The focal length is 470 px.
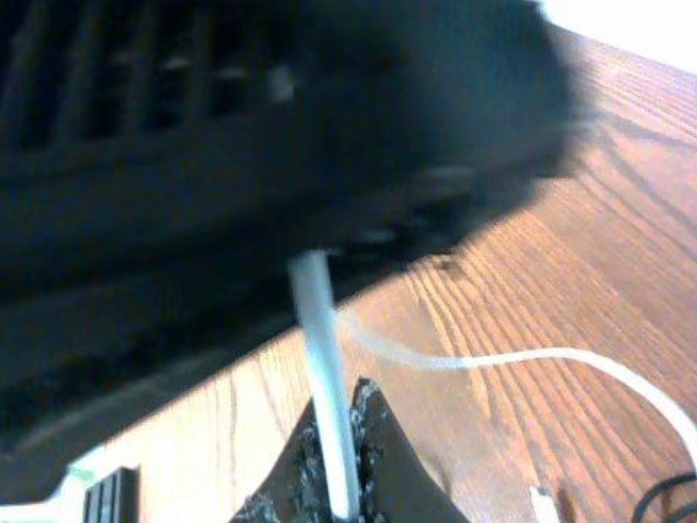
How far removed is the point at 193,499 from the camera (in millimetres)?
482

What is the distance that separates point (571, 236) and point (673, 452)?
19.4 cm

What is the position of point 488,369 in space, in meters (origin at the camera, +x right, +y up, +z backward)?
(0.118, -0.091, -0.401)

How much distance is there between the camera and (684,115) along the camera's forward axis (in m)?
0.446

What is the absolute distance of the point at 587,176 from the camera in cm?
46.3

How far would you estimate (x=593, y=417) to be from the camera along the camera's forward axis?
0.340 meters

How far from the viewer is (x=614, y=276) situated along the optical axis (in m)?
0.392

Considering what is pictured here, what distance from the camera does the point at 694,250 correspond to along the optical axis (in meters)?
0.371

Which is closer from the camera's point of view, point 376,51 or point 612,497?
point 376,51

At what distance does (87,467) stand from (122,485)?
11.5 centimetres

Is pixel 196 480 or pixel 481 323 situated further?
pixel 196 480

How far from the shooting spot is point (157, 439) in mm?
564

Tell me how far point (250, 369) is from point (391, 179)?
0.546 meters

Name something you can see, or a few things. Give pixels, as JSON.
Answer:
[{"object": "white cable", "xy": [315, 334]}]

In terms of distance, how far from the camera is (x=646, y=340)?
351 mm

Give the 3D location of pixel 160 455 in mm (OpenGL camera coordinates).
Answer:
(-221, -228, -546)

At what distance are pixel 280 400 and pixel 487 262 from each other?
25.6 cm

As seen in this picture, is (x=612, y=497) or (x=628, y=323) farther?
(x=628, y=323)
